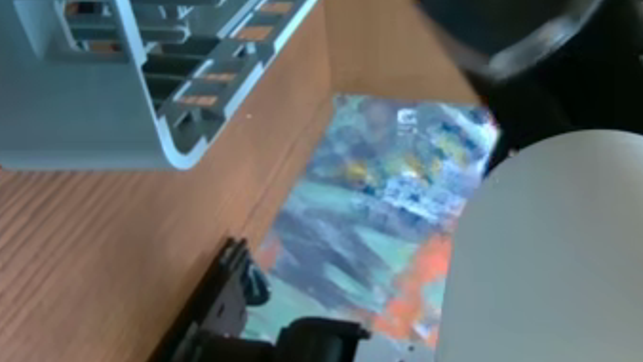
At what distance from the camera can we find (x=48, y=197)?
16.20 inches

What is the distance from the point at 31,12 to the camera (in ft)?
1.01

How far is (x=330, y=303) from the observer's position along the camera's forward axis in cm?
123.6

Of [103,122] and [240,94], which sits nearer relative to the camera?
[103,122]

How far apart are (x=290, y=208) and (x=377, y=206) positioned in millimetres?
166

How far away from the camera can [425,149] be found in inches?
43.28

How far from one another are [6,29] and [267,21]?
9.49 inches

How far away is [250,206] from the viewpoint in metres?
0.71

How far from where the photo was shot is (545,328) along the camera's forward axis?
6.9 cm

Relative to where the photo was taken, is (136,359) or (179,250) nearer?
(136,359)

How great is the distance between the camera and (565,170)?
0.337 ft

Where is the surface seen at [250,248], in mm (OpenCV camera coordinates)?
(-76, 77, 711)

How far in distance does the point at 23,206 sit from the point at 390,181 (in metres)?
0.80

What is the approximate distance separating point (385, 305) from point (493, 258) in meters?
1.14

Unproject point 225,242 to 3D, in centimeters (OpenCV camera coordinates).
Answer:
(-9.4, 6.4, 64.9)

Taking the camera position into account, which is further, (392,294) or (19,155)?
(392,294)

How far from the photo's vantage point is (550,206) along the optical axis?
0.09 meters

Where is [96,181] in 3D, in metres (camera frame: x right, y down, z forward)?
(-0.150, 0.002, 0.454)

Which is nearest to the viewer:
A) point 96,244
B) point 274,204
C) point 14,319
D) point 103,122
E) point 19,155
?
point 103,122

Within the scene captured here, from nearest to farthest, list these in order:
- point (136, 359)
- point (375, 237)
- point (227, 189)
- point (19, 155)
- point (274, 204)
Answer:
point (19, 155), point (136, 359), point (227, 189), point (274, 204), point (375, 237)

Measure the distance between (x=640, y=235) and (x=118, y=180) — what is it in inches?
17.36

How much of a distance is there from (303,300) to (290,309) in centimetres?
3.5

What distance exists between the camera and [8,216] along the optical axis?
381mm
